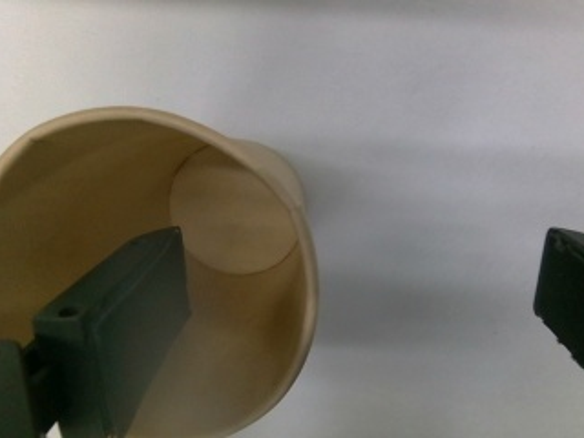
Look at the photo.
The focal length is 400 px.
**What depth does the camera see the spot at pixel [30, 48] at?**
The camera is 15.1 cm from the spot at pixel [30, 48].

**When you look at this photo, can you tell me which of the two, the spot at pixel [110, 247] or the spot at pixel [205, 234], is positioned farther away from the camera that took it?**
I'd go with the spot at pixel [205, 234].

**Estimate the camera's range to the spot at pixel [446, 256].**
Approximately 15.2 cm.

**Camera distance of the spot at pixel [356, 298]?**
16.1 cm, roughly.

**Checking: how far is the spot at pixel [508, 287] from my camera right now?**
15.2 cm or so.

